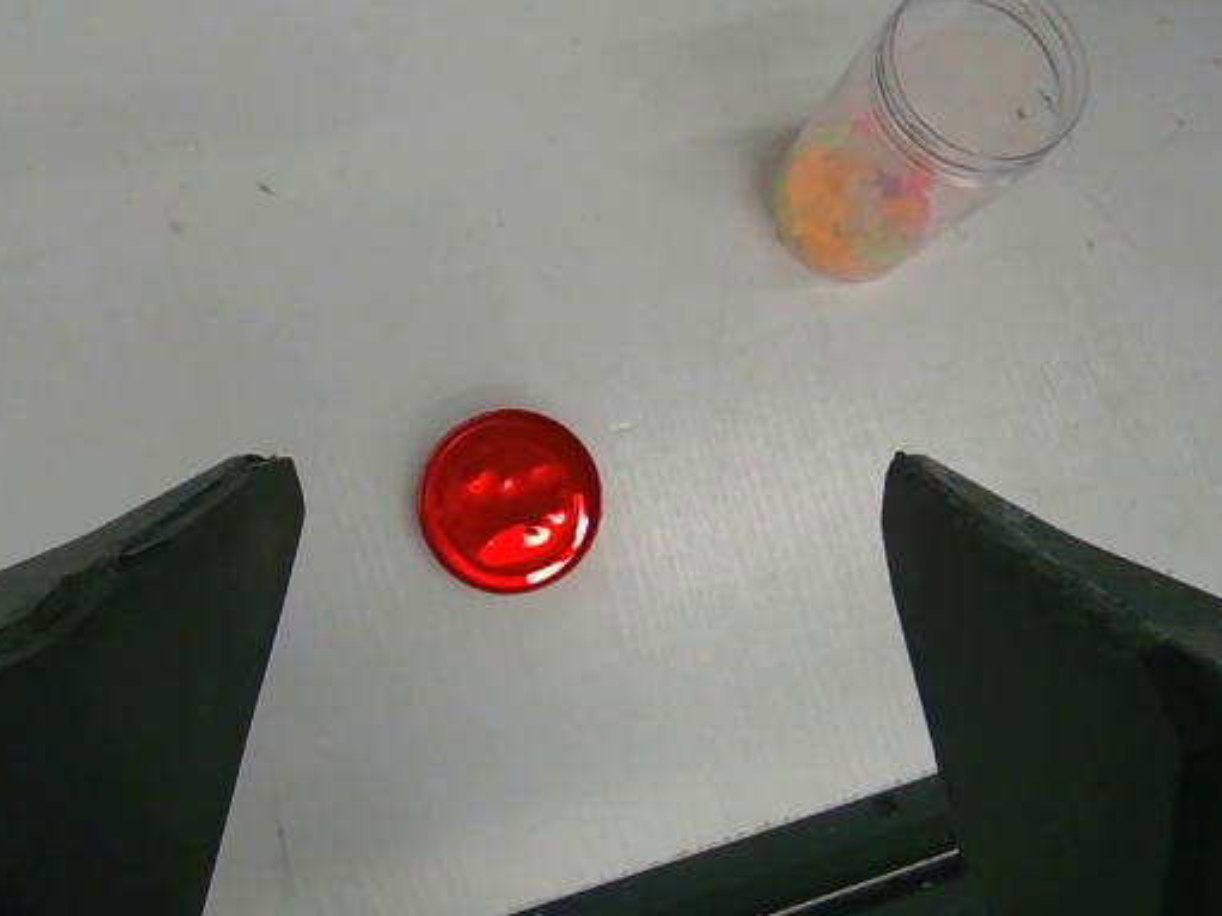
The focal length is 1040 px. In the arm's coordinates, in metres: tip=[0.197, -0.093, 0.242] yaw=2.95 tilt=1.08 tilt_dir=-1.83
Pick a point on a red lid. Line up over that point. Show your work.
Red lid: pixel (515, 484)
Spot straight below the gripper: (515, 524)
Offset right in the image ≈ 0.000 m
Offset up in the image ≈ 0.014 m
Image right, in the arm's axes = (cos(yaw), sin(yaw)) = (cos(2.95), sin(2.95)) = (-0.982, 0.190)
Image up, in the arm's axes = (-sin(yaw), cos(yaw)) = (-0.190, -0.982)
Move = offset right × image right + offset up × image up = 0.000 × (-0.982, 0.190) + 0.014 × (-0.190, -0.982) = (-0.003, -0.014) m
New position = tip + move = (0.197, -0.093) + (-0.003, -0.014) = (0.194, -0.107) m
Distance to move = √((-0.003)² + (-0.014)²) = 0.014 m
Lined up to begin with (within 0.02 m)? 0.014 < 0.02, so yes
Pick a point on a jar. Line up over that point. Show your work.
Jar: pixel (957, 96)
Spot straight below the gripper: (515, 524)
Offset right in the image ≈ 0.121 m
Offset up in the image ≈ 0.121 m
Image right, in the arm's axes = (cos(yaw), sin(yaw)) = (cos(2.95), sin(2.95)) = (-0.982, 0.190)
Image up, in the arm's axes = (-sin(yaw), cos(yaw)) = (-0.190, -0.982)
Move = offset right × image right + offset up × image up = 0.121 × (-0.982, 0.190) + 0.121 × (-0.190, -0.982) = (-0.142, -0.096) m
New position = tip + move = (0.197, -0.093) + (-0.142, -0.096) = (0.055, -0.189) m
Distance to move = √((-0.142)² + (-0.096)²) = 0.171 m
Lined up to begin with (within 0.02 m)? 0.171 ≥ 0.02, so no
